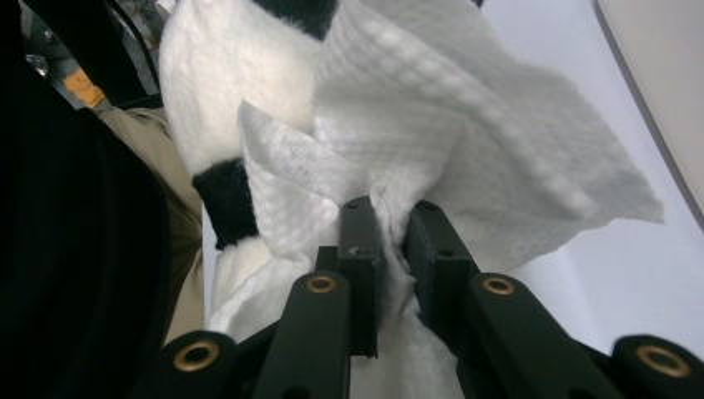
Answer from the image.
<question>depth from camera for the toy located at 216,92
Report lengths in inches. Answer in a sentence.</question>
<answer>The toy located at 216,92 lies at roughly 6.2 in from the camera.</answer>
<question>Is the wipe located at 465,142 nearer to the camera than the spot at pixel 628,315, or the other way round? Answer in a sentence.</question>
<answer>For the spot at pixel 628,315 versus the wipe located at 465,142, closer to the camera is the wipe located at 465,142.</answer>
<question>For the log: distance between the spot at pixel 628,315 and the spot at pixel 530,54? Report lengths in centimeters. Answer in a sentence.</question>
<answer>The spot at pixel 628,315 and the spot at pixel 530,54 are 19.6 cm apart.</answer>
